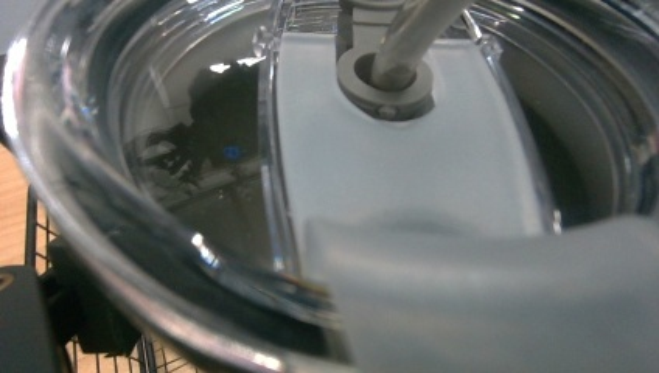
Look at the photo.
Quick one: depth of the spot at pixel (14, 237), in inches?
8.1 in

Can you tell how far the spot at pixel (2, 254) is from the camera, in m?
0.197 m

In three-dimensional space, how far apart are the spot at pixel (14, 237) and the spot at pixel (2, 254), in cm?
1.2 cm

